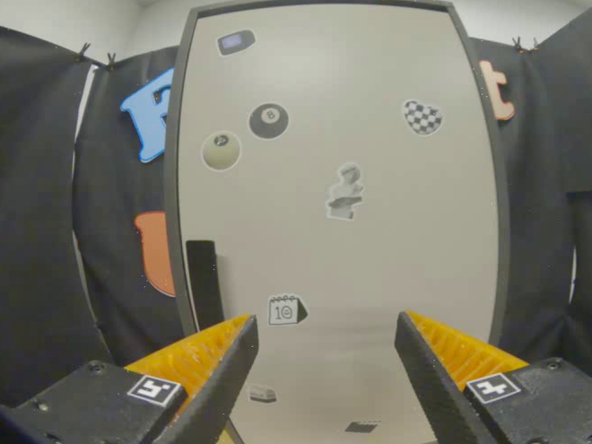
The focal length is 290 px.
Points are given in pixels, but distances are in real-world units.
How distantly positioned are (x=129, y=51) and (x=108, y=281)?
1.413 meters

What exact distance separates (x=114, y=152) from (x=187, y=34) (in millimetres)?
776

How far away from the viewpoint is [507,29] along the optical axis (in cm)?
75.0

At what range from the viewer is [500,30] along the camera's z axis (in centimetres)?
75.8

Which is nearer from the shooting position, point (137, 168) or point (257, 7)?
point (257, 7)

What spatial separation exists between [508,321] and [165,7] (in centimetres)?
260.1

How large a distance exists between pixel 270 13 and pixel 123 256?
3.054ft

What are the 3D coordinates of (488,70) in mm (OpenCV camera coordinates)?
(682, -614, 716)

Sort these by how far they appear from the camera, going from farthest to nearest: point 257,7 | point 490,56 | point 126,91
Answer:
point 126,91 > point 490,56 > point 257,7

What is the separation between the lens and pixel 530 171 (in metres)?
0.756

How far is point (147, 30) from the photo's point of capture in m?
1.159

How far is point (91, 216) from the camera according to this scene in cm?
86.2

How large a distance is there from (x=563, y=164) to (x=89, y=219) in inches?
68.01

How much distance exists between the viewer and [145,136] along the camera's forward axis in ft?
2.932

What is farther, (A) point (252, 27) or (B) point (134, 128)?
(B) point (134, 128)

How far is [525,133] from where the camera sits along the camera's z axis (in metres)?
0.756

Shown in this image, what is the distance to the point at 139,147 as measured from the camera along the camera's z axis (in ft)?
2.925

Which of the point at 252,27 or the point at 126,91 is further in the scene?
the point at 126,91

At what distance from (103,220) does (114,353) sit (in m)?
0.627

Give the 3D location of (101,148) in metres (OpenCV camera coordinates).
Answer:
(-0.751, -0.300, 0.881)

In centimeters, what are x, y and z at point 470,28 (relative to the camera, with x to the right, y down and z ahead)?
(74.4, -95.7, 78.7)

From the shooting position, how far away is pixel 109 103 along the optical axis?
0.898 metres

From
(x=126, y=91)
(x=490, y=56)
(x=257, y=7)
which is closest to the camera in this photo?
(x=257, y=7)
